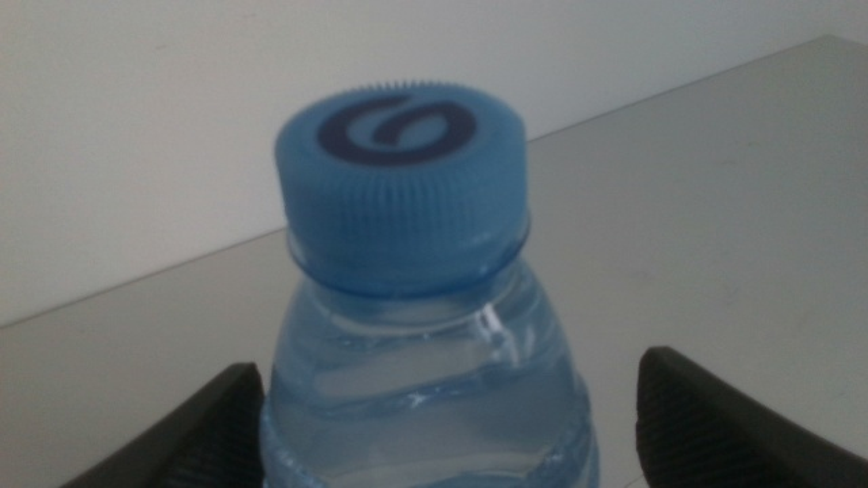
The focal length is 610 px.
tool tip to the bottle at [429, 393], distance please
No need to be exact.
About 6 in straight-line.
